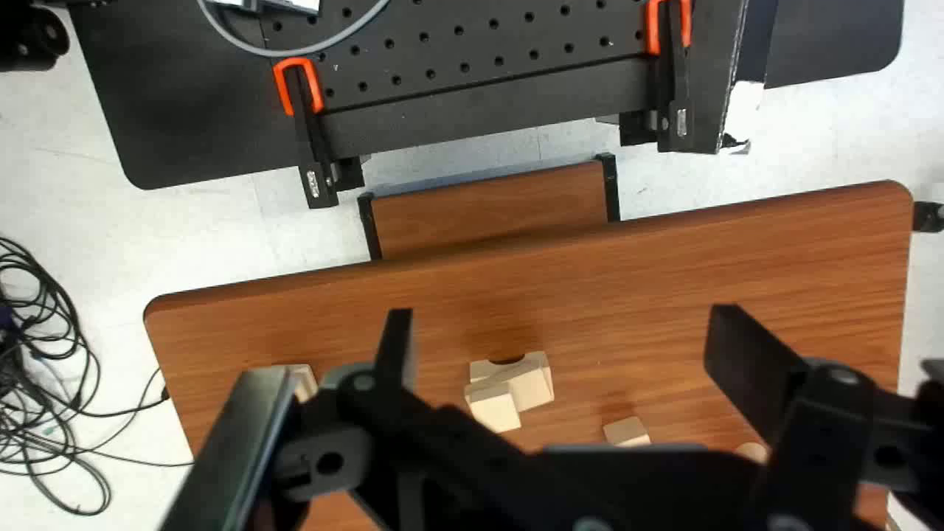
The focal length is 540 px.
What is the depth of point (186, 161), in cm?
42.8
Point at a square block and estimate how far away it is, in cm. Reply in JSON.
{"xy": [627, 431], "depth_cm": 44.9}
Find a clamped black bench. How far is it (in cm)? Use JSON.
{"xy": [472, 96], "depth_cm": 41.1}
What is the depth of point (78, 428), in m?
1.317
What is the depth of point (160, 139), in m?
0.422
